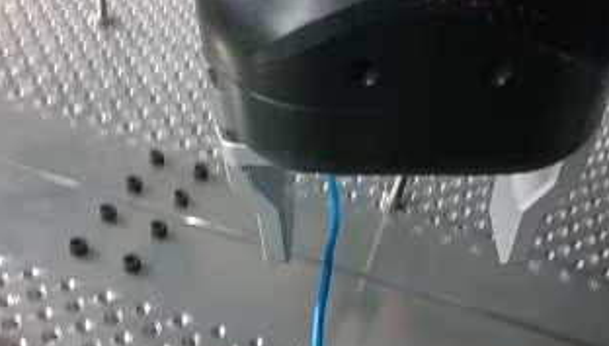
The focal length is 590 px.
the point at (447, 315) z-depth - 33.6 cm
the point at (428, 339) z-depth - 32.0 cm
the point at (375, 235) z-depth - 37.9 cm
